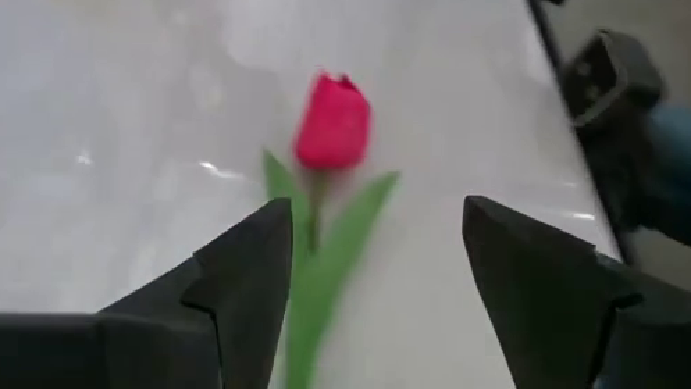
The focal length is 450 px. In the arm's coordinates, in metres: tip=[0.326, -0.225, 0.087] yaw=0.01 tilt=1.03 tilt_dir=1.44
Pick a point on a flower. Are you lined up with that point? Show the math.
Flower: at (334, 132)
Going straight down, the gripper lands at: (311, 325)
Gap right in the image ≈ 0.002 m
Gap up in the image ≈ 0.070 m
Image right, in the arm's axes = (cos(yaw), sin(yaw)) = (cos(0.01), sin(0.01)) = (1.000, 0.010)
Image up, in the arm's axes = (-sin(yaw), cos(yaw)) = (-0.010, 1.000)
Move = gap right * image right + gap up * image up = 0.002 * (1.000, 0.010) + 0.070 * (-0.010, 1.000) = (0.001, 0.070) m
Target = tip + move = (0.326, -0.225) + (0.001, 0.070) = (0.327, -0.155) m
Length of the move = sqrt(0.001^2 + 0.070^2) = 0.070 m
Lined up (within 0.02 m)? 0.070 >= 0.02, so no
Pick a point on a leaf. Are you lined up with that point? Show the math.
Leaf: at (319, 284)
Going straight down, the gripper lands at: (311, 325)
Gap right in the image ≈ 0.002 m
Gap up in the image ≈ 0.017 m
Image right, in the arm's axes = (cos(yaw), sin(yaw)) = (cos(0.01), sin(0.01)) = (1.000, 0.010)
Image up, in the arm's axes = (-sin(yaw), cos(yaw)) = (-0.010, 1.000)
Move = gap right * image right + gap up * image up = 0.002 * (1.000, 0.010) + 0.017 * (-0.010, 1.000) = (0.002, 0.017) m
Target = tip + move = (0.326, -0.225) + (0.002, 0.017) = (0.328, -0.208) m
Length of the move = sqrt(0.002^2 + 0.017^2) = 0.017 m
Lined up (within 0.02 m)? 0.017 < 0.02, so yes
